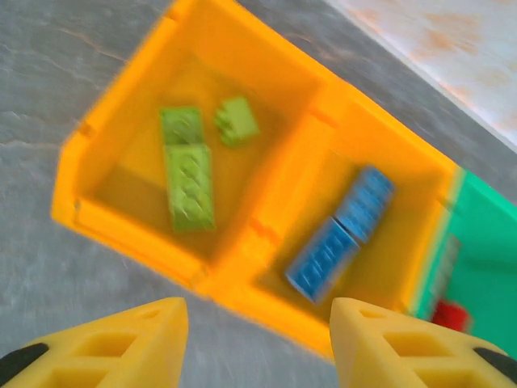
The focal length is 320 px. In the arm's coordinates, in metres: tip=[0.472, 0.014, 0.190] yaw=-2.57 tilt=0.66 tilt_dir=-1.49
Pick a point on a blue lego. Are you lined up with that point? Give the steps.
Blue lego: at (331, 248)
Spot straight below the gripper: (196, 269)
Offset right in the image ≈ 0.117 m
Offset up in the image ≈ 0.009 m
Image right, in the arm's axes = (cos(yaw), sin(yaw)) = (cos(-2.57), sin(-2.57)) = (-0.841, -0.541)
Image up, in the arm's axes = (-sin(yaw), cos(yaw)) = (0.541, -0.841)
Move = offset right * image right + offset up * image up = 0.117 * (-0.841, -0.541) + 0.009 * (0.541, -0.841) = (-0.094, -0.071) m
Target = tip + move = (0.472, 0.014) + (-0.094, -0.071) = (0.378, -0.057) m
Distance to move = sqrt((-0.094)^2 + (-0.071)^2) = 0.118 m
Lined up (within 0.02 m)? 0.118 >= 0.02, so no
